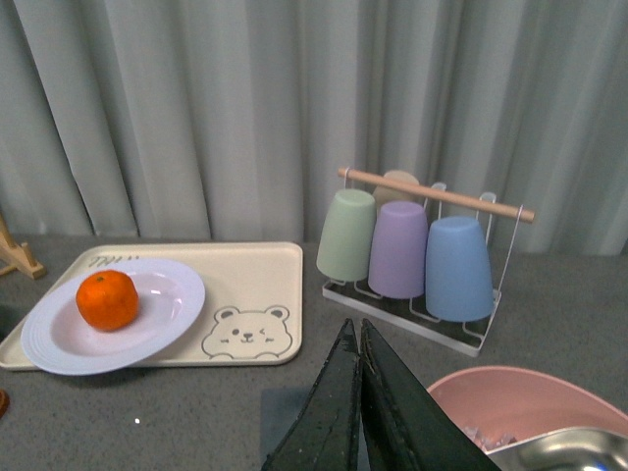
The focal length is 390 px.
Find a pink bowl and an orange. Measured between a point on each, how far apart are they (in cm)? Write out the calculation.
Pink bowl: at (520, 402), depth ≈ 33.9 cm
Orange: at (108, 299), depth ≈ 48.3 cm
Difference across the image ≈ 44.2 cm
Depth difference = 48.3 − 33.9 = 14.4 cm
Straight-line distance = √(difference across the image² + depth difference²) = √(44.2² + 14.4²) = 46.5 cm
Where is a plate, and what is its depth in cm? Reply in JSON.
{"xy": [60, 342], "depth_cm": 47.7}
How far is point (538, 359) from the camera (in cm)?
47.4
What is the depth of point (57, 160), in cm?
66.3
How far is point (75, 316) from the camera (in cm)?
53.1
